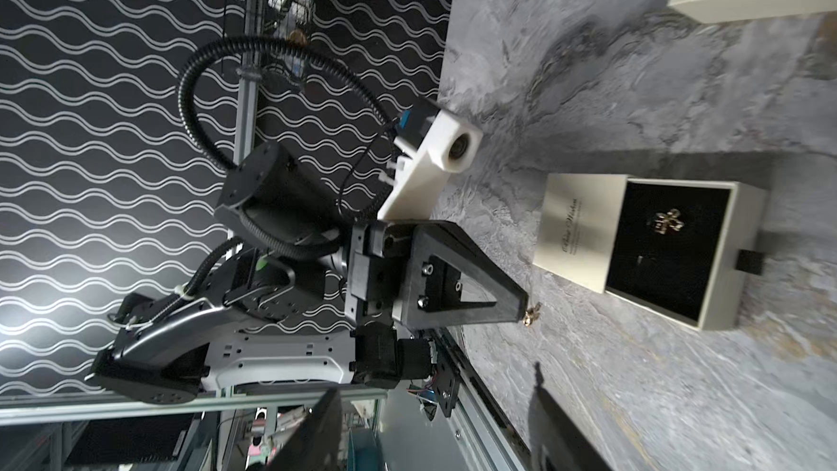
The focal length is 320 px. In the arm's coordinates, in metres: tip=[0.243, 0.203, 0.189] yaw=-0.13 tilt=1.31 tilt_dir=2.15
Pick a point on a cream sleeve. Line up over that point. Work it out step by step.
Cream sleeve: pixel (573, 229)
Where the gripper would land: (779, 389)
Error right in the picture ≈ -0.080 m
Error up in the picture ≈ 0.101 m
Picture right, in the arm's axes = (cos(yaw), sin(yaw)) = (cos(-0.13), sin(-0.13)) = (0.992, -0.130)
Picture up, in the arm's axes = (-sin(yaw), cos(yaw)) = (0.130, 0.992)
Move = error right × picture right + error up × picture up = -0.080 × (0.992, -0.130) + 0.101 × (0.130, 0.992) = (-0.066, 0.111) m
Target = tip + move = (0.243, 0.203) + (-0.066, 0.111) = (0.177, 0.314) m
Length of the move = √((-0.066)² + 0.111²) = 0.129 m
Already lined up (within 0.02 m)? 0.129 ≥ 0.02, so no
